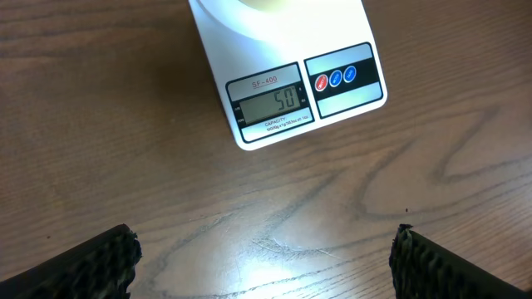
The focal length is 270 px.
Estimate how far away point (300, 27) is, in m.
0.238
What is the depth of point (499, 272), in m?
0.287
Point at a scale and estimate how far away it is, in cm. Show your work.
Pixel: (291, 49)
Edge pixels: (214, 77), (369, 26)
Apparent size = sqrt((369 - 214)**2 + (77 - 26)**2) = 163 px
Actual size ~ 15.1 cm
Distance = focal length * actual size / apparent size = 270 * 15.1 / 163 = 25.0 cm
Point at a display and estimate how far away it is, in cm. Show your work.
Pixel: (278, 102)
Edge pixels: (243, 113), (297, 96)
Apparent size = sqrt((297 - 243)**2 + (113 - 96)**2) = 57 px
Actual size ~ 5.0 cm
Distance = focal length * actual size / apparent size = 270 * 5.0 / 57 = 23.7 cm
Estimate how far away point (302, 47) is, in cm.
23.9
